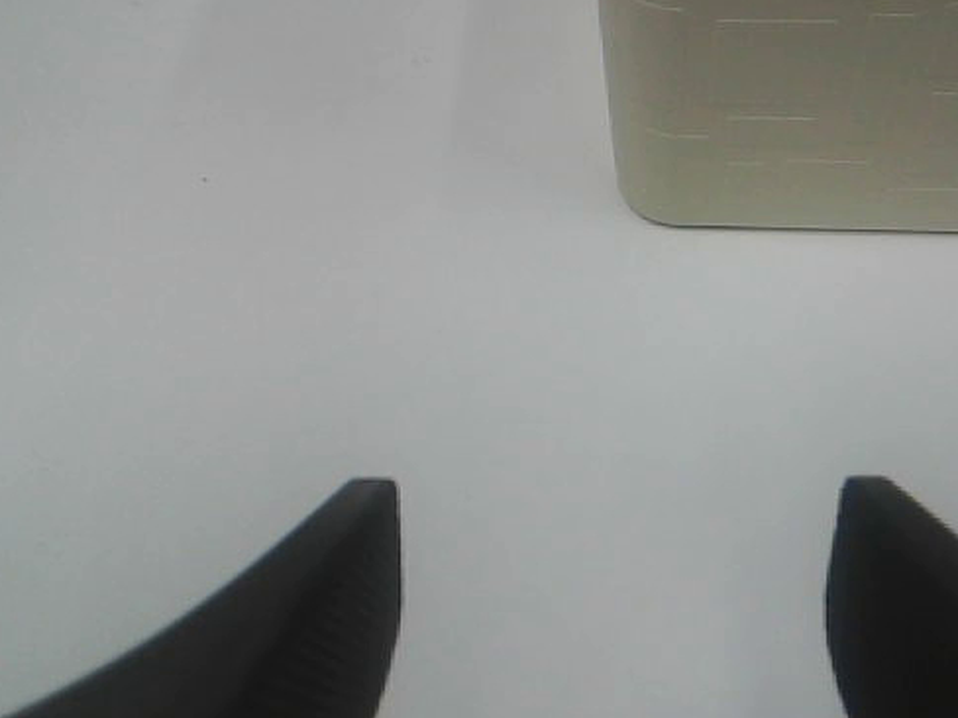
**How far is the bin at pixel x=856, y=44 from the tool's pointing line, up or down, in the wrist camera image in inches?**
Up: 1.0 inches.

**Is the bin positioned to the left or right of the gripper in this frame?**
Right.

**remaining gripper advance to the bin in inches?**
Roughly 11.6 inches.

